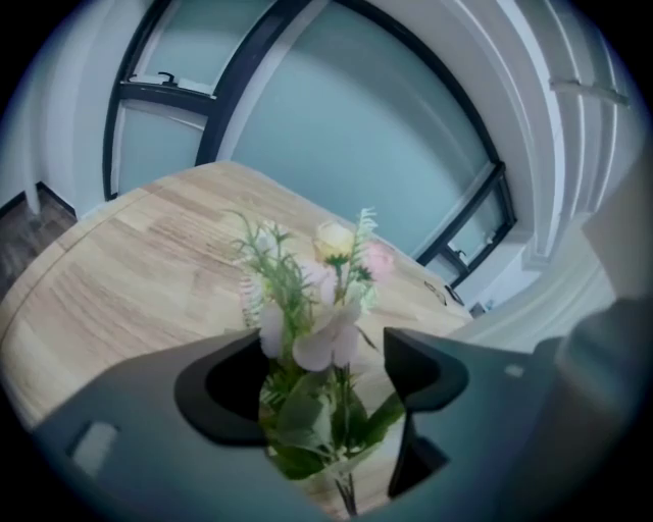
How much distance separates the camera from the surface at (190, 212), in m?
~0.188m
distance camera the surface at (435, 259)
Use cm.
~142.8cm
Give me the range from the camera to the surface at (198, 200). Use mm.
~219mm
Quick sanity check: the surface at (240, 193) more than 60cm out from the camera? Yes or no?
No
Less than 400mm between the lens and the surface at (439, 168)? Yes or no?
No
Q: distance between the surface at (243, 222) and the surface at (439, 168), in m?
~1.225m
